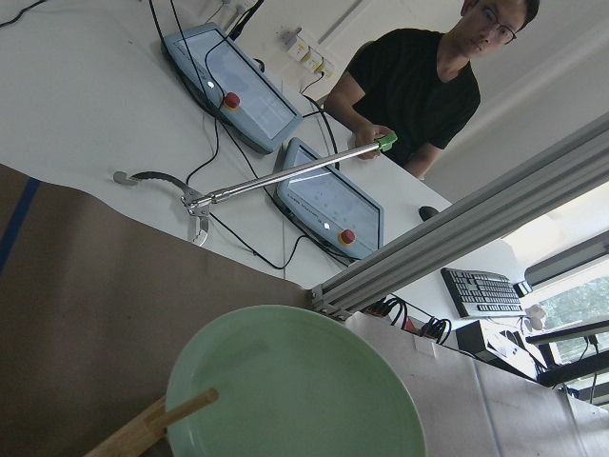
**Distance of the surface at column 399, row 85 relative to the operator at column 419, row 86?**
70 millimetres

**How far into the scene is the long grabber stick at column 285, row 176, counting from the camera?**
852 millimetres

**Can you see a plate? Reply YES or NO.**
YES

